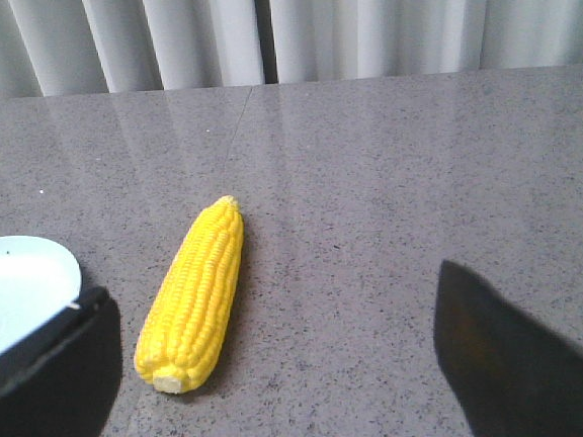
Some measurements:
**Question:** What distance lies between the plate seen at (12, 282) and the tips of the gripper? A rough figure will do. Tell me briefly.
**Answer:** Looks like 376 mm.

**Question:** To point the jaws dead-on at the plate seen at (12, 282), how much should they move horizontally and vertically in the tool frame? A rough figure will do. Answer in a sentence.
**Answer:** Move 220 mm left and 154 mm down.

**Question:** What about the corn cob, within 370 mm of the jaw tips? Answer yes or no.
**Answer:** yes

